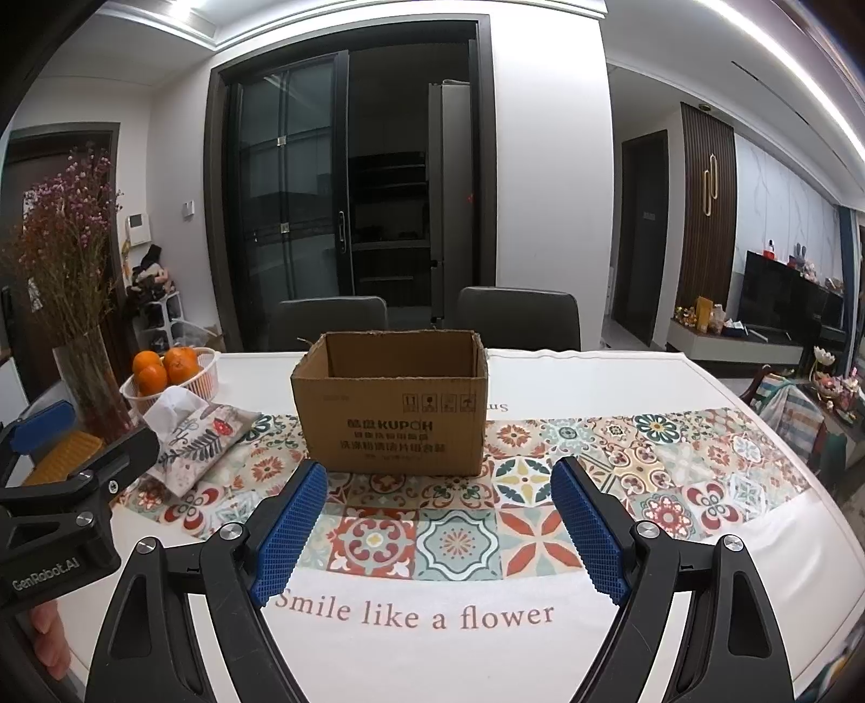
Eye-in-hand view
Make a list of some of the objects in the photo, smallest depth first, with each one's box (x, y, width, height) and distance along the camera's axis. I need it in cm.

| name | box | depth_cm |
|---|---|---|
| brown cardboard box | [291, 330, 197, 146] | 37.1 |
| floral tissue pouch | [148, 403, 112, 94] | 40.5 |
| orange fruit | [167, 353, 35, 31] | 51.3 |
| orange fruit | [163, 347, 34, 21] | 54.2 |
| white plastic basket | [120, 347, 99, 69] | 57.2 |
| black chair | [269, 296, 120, 56] | 88.1 |
| black chair | [457, 287, 124, 65] | 94.2 |
| gray refrigerator | [427, 81, 47, 246] | 146.1 |

